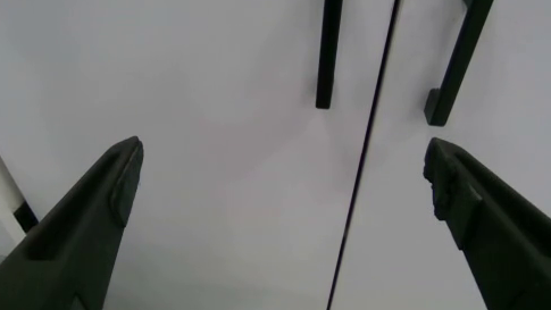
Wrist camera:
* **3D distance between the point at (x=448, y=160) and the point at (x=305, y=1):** 17 cm
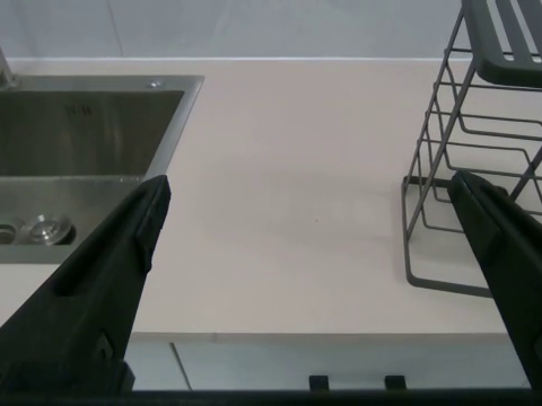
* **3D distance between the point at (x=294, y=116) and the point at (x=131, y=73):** 32 cm
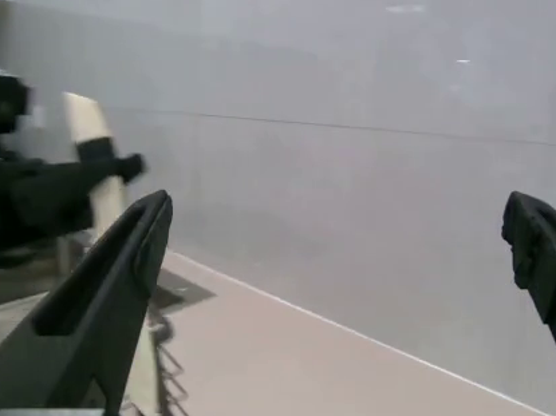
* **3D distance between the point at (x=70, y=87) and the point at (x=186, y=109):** 67 cm
